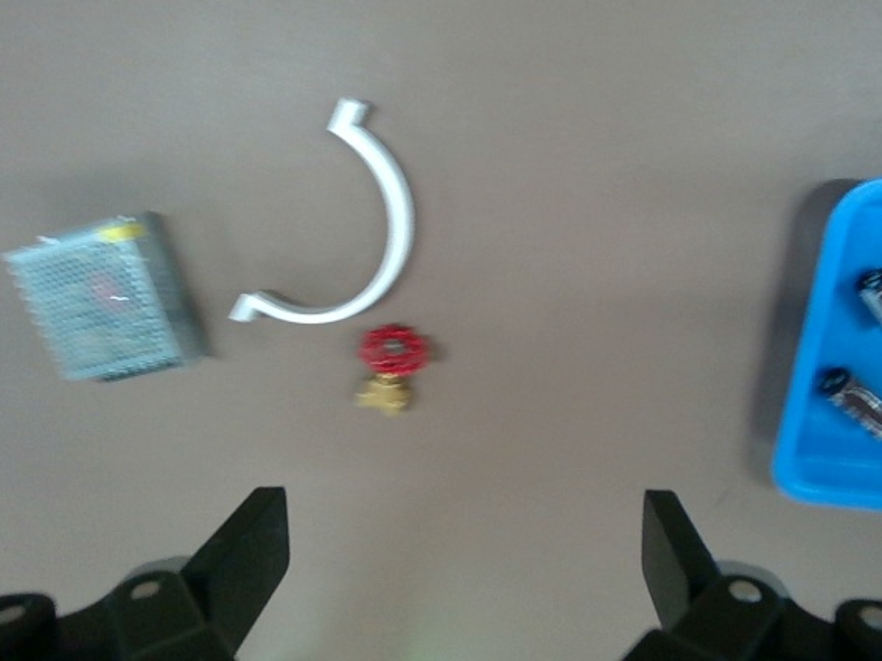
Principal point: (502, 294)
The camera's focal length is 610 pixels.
Input: from the fingertips to the dark brown cylindrical electrolytic capacitor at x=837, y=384, what's the x, y, z offset in millimetres? axes are x right, y down, z forward.
Output: (273, 9, 305)
Input: How far is the white curved clamp from the closed-fingertip point along each camera axis (x right, y down, z forward)? Report x, y, z in millimetres, measured from the fingertips.
Output: (-102, -183, 273)
